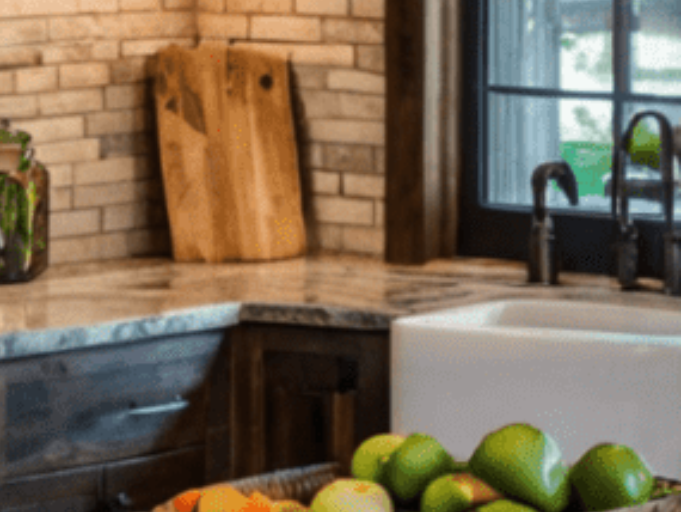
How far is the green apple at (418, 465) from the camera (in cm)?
313.7
